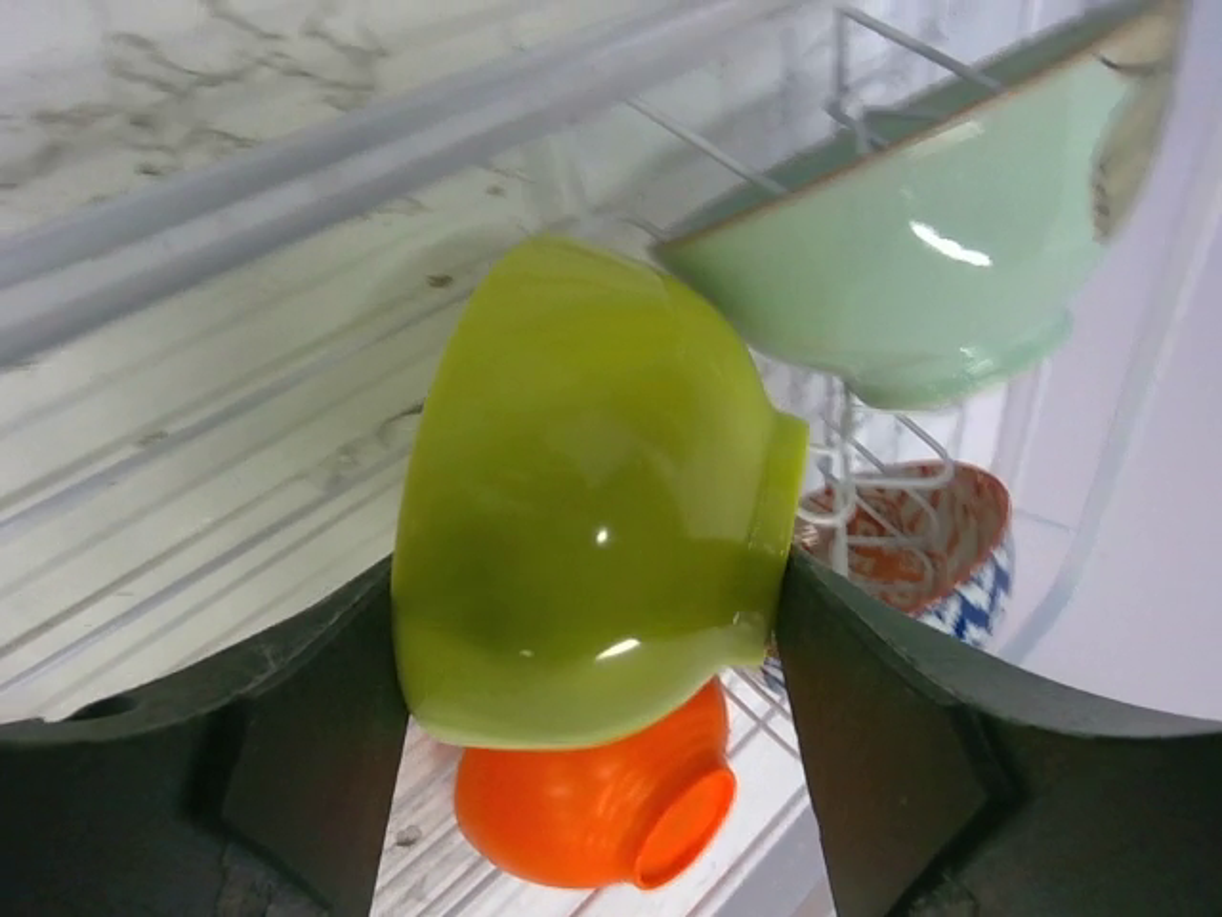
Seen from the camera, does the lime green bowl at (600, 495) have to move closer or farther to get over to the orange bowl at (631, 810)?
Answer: farther
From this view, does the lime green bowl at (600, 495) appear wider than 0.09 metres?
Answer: no
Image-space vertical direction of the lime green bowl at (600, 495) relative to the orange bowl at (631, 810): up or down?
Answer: up
